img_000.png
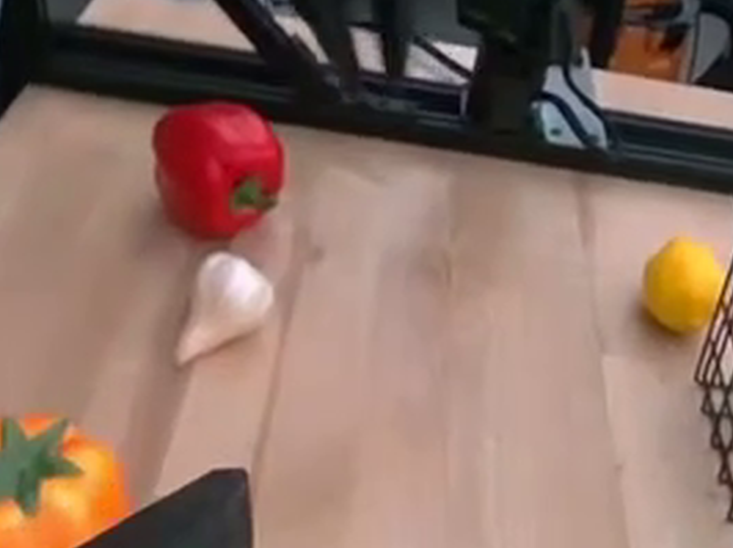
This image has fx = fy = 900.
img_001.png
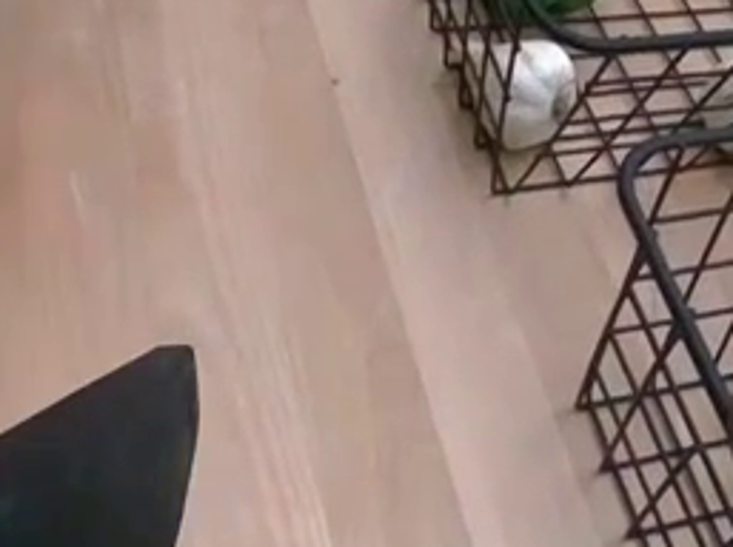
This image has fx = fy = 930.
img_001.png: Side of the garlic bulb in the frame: right.
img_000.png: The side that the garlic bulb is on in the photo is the left.
